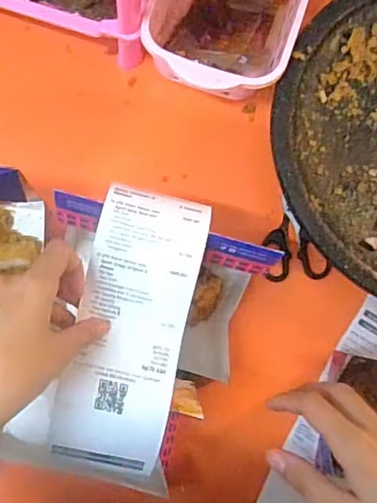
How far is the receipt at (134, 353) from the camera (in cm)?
39.1
